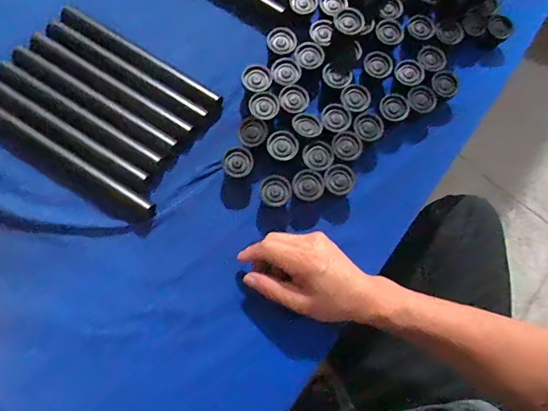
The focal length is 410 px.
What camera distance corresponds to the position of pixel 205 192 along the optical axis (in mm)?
463

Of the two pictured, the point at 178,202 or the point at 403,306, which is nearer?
the point at 403,306

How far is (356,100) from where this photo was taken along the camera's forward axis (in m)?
0.472

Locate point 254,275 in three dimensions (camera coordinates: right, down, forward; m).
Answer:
(-0.019, 0.071, 0.413)

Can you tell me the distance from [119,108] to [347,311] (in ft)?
1.098

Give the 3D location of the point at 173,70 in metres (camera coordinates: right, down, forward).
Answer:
(-0.118, -0.158, 0.478)

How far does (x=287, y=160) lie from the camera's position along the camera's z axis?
0.458 m

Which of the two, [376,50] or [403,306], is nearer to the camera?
[403,306]

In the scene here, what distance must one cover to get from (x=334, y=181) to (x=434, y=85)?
16.9cm

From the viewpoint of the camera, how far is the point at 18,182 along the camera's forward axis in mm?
452

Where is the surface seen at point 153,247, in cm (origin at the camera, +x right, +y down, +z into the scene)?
(-13.6, 4.7, 46.1)

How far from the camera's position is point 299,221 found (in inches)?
18.29

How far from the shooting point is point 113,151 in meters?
0.454

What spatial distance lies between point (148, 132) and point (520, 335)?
42.6 cm

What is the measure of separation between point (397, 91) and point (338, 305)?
0.863ft

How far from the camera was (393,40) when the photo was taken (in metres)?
0.495

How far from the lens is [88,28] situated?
0.484m

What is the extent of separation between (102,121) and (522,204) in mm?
1157

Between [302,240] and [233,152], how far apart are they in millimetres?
129

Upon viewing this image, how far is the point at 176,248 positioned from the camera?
465 mm

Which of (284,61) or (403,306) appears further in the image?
(284,61)
